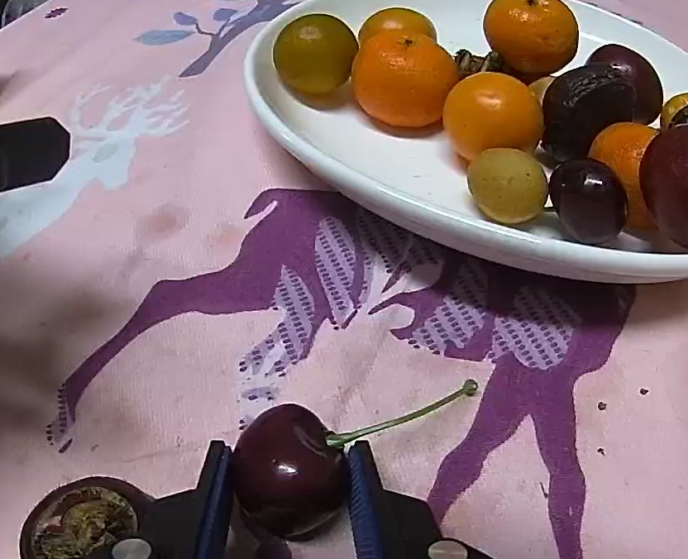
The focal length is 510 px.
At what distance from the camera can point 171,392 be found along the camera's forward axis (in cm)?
14.3

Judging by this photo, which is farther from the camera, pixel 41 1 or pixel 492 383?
pixel 41 1

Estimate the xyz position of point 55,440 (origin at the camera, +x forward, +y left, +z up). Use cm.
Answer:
(13.1, 8.7, -4.8)

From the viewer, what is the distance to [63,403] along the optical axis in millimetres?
139

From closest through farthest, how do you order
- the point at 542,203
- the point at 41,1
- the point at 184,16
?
the point at 542,203, the point at 184,16, the point at 41,1

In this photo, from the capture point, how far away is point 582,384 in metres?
0.14

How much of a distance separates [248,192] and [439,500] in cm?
13.3

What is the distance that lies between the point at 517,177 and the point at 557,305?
0.04 metres

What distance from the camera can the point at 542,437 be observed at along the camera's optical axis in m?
0.13

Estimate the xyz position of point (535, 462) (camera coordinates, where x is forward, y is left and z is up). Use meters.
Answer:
(0.123, -0.052, -0.047)

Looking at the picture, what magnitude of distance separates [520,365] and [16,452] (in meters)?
0.16

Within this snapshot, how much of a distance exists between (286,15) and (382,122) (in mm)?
88

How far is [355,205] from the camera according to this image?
186mm

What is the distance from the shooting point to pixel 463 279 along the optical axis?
16.5cm

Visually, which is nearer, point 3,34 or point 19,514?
point 19,514

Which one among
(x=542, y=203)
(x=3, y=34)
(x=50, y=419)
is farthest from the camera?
(x=3, y=34)

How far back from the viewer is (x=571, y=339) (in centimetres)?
14.8

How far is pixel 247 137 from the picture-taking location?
0.22 m

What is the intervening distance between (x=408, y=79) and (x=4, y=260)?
0.607 feet

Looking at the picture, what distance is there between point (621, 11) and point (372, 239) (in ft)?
1.22

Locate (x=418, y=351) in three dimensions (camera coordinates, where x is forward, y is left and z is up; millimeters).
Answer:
(150, -22, -21)

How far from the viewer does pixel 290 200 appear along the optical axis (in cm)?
18.9

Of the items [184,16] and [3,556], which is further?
[184,16]
